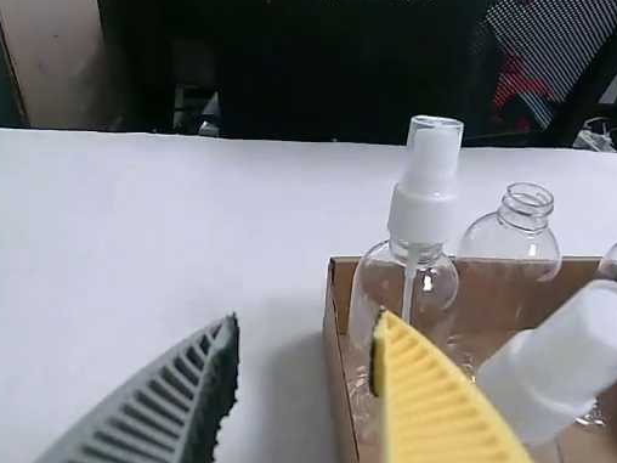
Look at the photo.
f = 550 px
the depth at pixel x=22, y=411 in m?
about 0.267 m
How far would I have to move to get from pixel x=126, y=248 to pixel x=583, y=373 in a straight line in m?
about 0.307 m
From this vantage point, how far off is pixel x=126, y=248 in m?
about 0.371 m
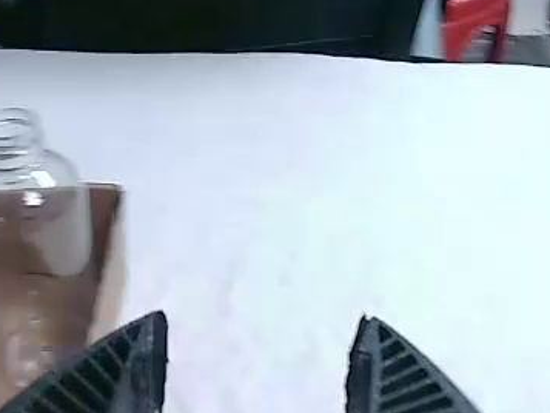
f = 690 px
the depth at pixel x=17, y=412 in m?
about 0.098 m
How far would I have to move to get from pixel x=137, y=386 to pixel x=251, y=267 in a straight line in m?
about 0.231 m
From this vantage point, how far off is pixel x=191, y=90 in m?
about 0.487 m
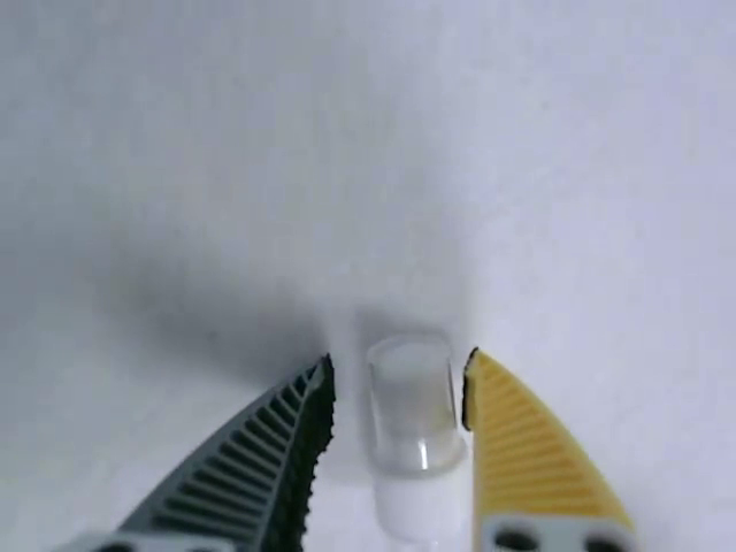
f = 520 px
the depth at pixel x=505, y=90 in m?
about 0.138 m
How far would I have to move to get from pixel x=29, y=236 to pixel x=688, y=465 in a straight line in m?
about 0.210 m
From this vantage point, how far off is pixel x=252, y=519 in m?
about 0.084 m
